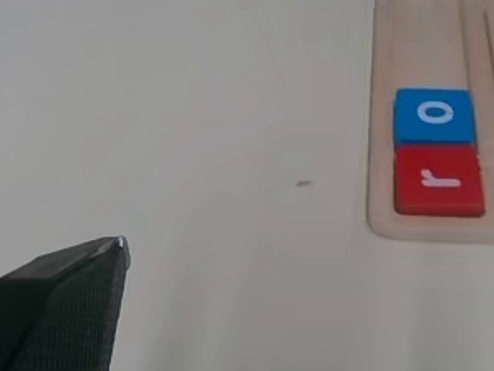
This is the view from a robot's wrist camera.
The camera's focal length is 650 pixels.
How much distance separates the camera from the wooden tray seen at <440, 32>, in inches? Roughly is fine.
The estimated depth of the wooden tray seen at <440, 32> from the camera is 11in.
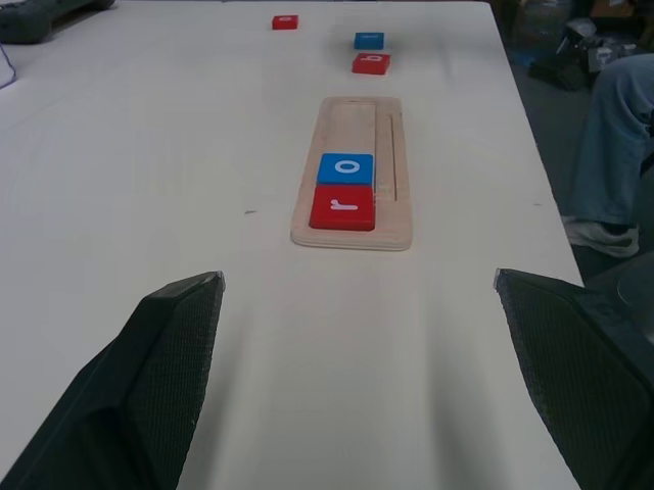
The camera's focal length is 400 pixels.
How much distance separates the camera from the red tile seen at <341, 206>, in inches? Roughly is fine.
The estimated depth of the red tile seen at <341, 206> from the camera is 8in.
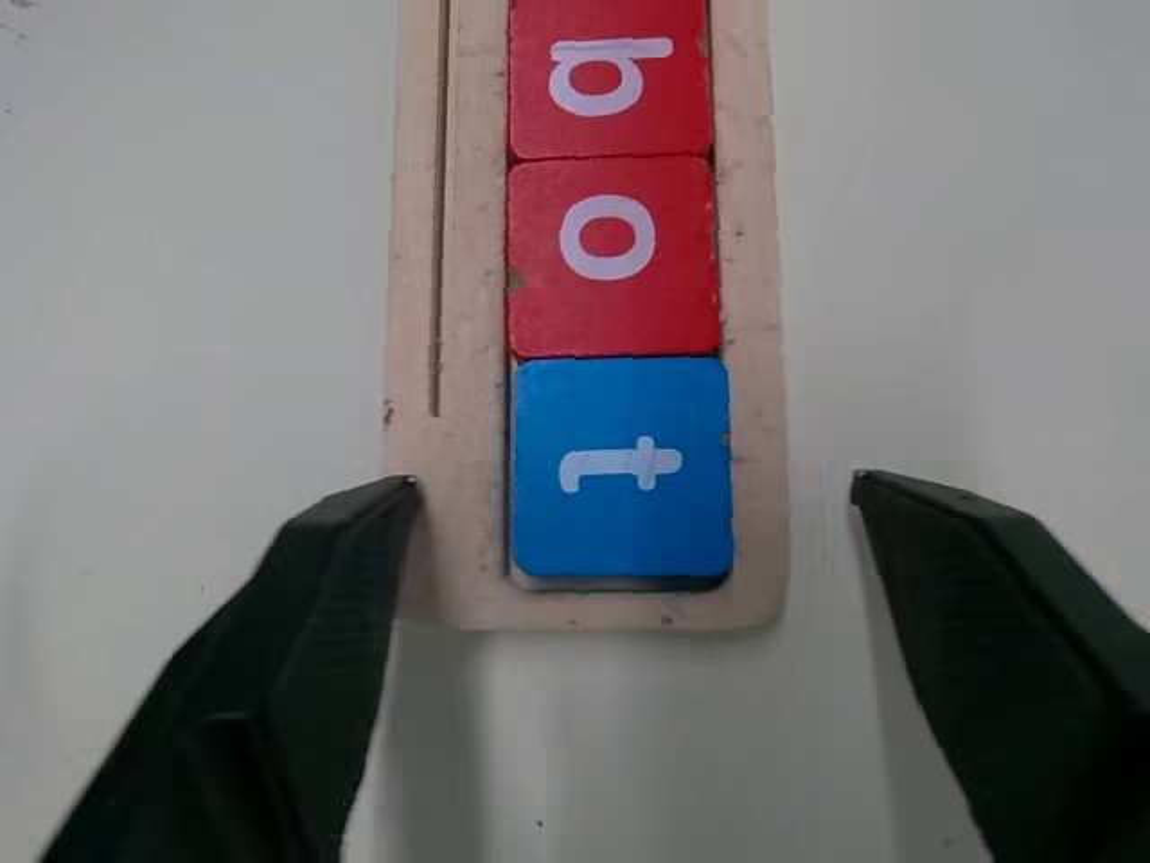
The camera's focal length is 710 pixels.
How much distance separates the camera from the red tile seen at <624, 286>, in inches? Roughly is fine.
The estimated depth of the red tile seen at <624, 286> from the camera is 4in.
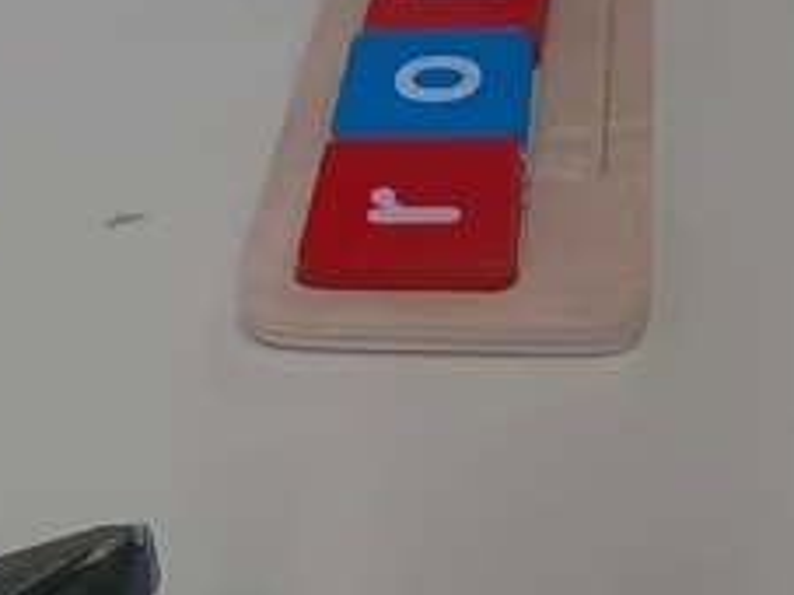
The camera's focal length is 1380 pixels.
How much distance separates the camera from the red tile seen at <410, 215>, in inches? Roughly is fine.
The estimated depth of the red tile seen at <410, 215> from the camera is 8in.
